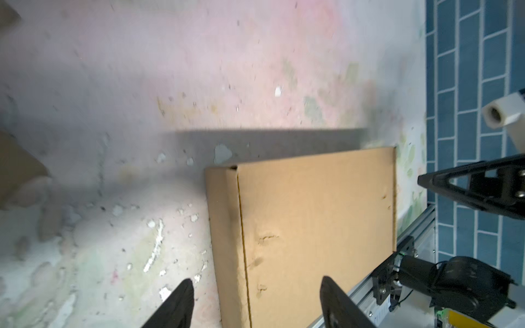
How far is the cardboard box near (303,220) from where the fingertips are (cm)? Answer: 9.2 centimeters
